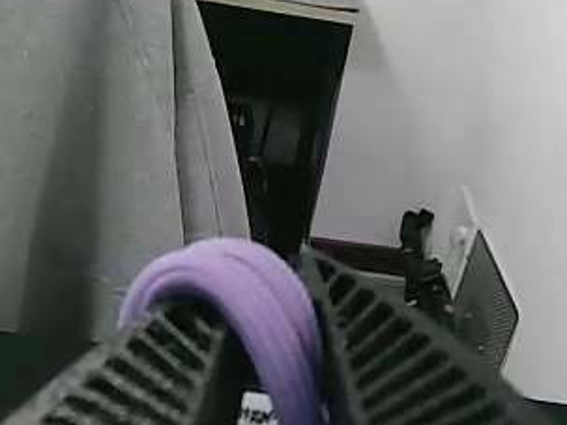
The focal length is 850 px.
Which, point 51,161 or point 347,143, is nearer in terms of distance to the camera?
point 51,161

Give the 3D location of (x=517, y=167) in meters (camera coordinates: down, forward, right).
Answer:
(-0.076, 1.437, 0.402)

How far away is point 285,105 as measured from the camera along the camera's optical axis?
2.025 meters

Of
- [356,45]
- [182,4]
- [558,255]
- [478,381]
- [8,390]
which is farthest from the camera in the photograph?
[356,45]

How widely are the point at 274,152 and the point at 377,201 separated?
0.294 meters

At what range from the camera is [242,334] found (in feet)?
0.382

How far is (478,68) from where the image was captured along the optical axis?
173.6cm

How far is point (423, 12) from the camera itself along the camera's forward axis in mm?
1778

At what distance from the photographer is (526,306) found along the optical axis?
4.302 ft

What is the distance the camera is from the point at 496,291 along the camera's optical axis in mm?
1433

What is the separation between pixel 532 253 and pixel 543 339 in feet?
0.477

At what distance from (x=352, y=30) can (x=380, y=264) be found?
534mm

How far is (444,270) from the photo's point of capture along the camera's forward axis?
1738mm

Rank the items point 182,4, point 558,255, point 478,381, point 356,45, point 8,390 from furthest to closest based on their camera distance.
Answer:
point 356,45, point 558,255, point 182,4, point 8,390, point 478,381

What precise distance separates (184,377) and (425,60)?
177.8cm

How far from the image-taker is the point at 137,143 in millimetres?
825

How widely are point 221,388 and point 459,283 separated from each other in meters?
1.561

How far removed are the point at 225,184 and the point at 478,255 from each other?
0.798 metres

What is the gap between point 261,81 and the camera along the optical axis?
1.998 m

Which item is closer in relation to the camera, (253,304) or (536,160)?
(253,304)

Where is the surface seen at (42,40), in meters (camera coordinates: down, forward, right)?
(-0.153, 0.753, -0.214)

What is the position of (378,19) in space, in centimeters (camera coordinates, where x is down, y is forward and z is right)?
(-42.0, 180.9, 20.8)

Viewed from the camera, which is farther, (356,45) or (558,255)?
(356,45)
